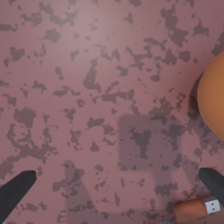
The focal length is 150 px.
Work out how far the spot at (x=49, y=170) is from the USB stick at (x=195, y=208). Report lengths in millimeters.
~129 millimeters

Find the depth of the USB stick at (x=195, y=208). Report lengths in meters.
Somewhere near 0.12 meters.

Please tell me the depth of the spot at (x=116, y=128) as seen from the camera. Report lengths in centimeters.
I'd say 12 centimeters.

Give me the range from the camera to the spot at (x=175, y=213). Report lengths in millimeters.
Estimated at 127 millimeters.

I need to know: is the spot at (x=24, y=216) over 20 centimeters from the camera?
nope

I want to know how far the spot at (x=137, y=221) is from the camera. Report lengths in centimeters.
14 centimeters or so.

